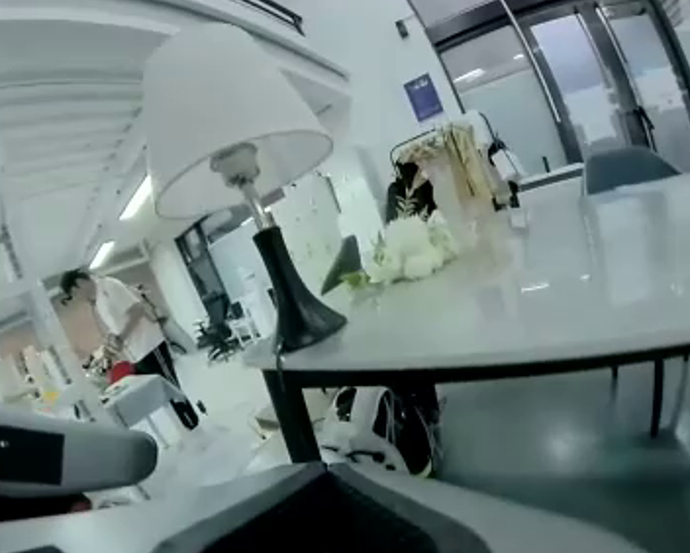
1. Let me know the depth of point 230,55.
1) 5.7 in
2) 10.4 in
2
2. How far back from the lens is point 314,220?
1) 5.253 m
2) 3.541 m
2
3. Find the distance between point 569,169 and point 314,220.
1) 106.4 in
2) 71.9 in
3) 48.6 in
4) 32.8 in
1
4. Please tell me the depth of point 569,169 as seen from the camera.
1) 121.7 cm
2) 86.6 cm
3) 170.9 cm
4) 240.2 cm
4
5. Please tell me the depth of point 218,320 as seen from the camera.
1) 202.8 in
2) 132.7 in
1
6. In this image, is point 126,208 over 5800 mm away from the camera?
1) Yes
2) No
2
